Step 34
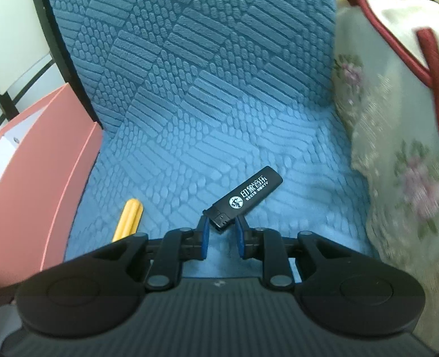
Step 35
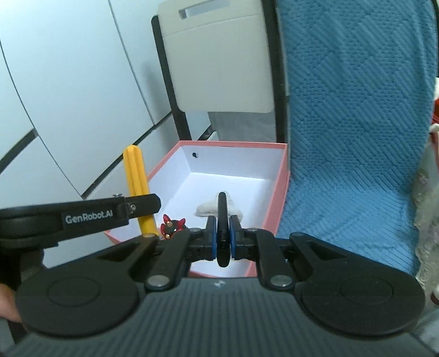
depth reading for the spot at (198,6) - 0.338 m
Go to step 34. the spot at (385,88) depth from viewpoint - 0.119 m
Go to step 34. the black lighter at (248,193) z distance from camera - 0.168 m
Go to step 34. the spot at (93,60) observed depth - 0.195 m
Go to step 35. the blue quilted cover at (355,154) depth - 0.381 m
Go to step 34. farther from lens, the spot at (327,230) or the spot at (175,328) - The spot at (327,230)
